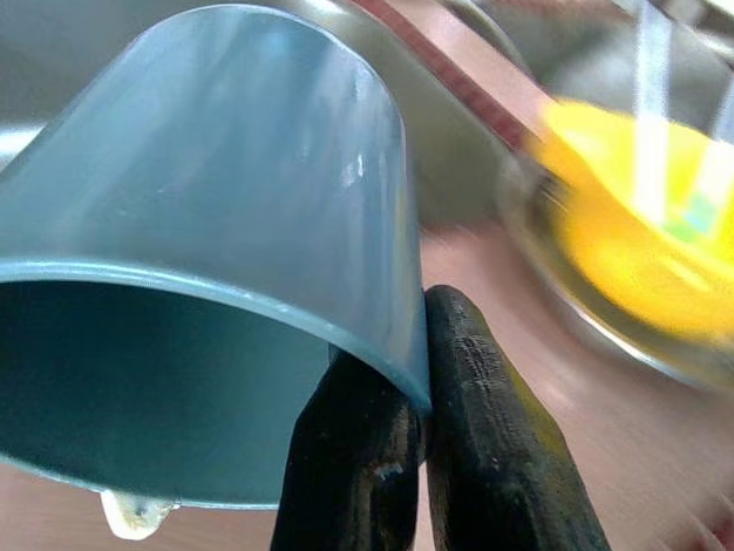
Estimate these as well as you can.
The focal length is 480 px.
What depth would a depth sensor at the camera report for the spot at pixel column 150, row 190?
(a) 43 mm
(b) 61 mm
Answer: (b) 61 mm
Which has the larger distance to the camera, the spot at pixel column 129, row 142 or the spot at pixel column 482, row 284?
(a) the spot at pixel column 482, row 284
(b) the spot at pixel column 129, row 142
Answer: (a) the spot at pixel column 482, row 284
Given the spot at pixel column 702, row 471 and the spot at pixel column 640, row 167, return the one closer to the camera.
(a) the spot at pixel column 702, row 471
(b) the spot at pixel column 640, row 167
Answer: (a) the spot at pixel column 702, row 471
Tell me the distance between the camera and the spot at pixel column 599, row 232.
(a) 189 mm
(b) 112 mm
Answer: (a) 189 mm
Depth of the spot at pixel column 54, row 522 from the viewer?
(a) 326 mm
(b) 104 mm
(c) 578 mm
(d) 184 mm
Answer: (b) 104 mm
